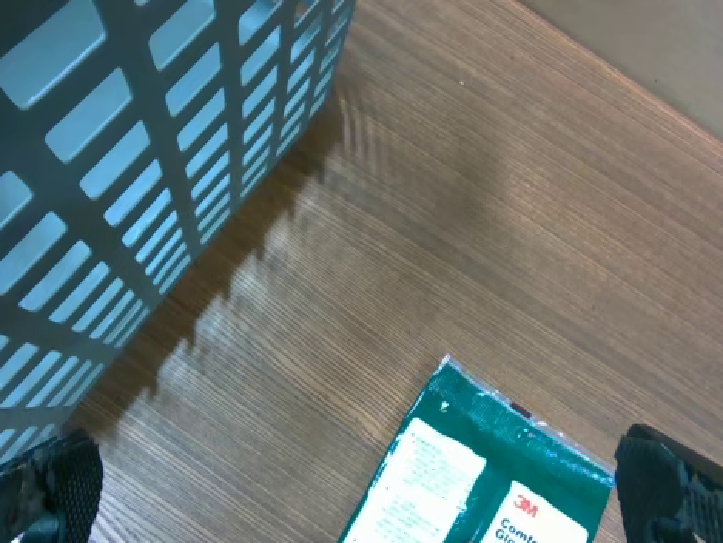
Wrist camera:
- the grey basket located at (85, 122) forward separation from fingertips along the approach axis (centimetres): 6
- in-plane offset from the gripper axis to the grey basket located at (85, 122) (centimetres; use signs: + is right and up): (-7, 5)
